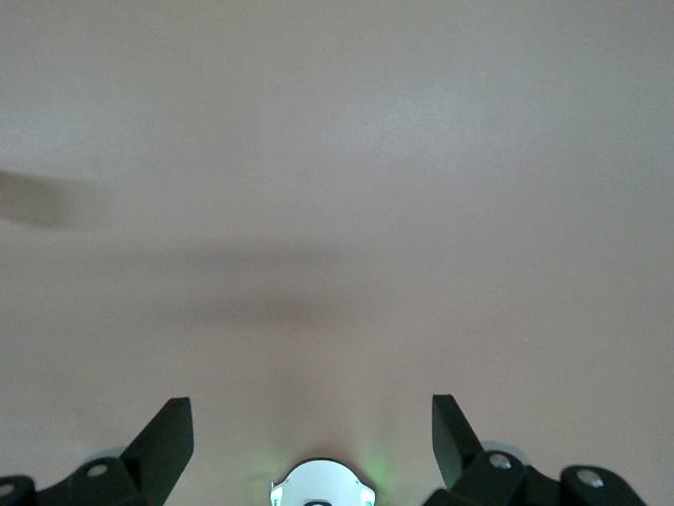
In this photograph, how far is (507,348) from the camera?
0.68m

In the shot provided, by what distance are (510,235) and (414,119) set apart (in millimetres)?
237

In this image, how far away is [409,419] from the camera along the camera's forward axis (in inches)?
28.13

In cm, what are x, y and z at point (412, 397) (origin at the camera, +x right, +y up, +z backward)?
(12.6, -24.9, -70.7)

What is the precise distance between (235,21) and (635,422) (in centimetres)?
92.8

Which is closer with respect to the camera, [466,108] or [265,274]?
[466,108]

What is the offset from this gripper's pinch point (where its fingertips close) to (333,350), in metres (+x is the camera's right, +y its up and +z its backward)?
(0.000, -0.103, -0.530)

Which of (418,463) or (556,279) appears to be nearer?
(556,279)

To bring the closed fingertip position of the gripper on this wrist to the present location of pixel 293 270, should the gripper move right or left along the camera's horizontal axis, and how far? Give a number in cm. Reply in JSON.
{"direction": "left", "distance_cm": 6.5}

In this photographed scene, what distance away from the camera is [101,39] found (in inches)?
23.93

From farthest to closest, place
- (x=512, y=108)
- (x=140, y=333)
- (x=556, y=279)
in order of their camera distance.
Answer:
(x=140, y=333) → (x=556, y=279) → (x=512, y=108)

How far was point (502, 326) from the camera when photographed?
67.6 centimetres

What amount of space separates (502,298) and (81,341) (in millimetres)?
724

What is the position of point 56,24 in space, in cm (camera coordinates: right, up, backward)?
(-42.4, 34.4, -60.6)

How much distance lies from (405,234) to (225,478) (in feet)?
1.83

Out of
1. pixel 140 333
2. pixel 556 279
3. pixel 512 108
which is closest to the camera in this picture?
pixel 512 108

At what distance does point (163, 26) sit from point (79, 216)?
0.33 metres

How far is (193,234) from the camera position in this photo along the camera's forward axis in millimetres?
662

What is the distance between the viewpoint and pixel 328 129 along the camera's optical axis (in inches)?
24.52

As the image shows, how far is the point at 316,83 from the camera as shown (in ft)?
2.00

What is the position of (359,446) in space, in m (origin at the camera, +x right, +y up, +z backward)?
(0.036, -0.344, -0.728)

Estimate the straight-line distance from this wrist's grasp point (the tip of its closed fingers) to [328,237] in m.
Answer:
0.50

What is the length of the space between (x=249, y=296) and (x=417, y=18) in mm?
499

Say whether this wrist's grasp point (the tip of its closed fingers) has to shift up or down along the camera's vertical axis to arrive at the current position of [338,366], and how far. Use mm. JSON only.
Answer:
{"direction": "down", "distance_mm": 132}

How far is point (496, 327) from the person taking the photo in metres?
0.68

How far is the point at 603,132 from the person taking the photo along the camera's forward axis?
24.05 inches
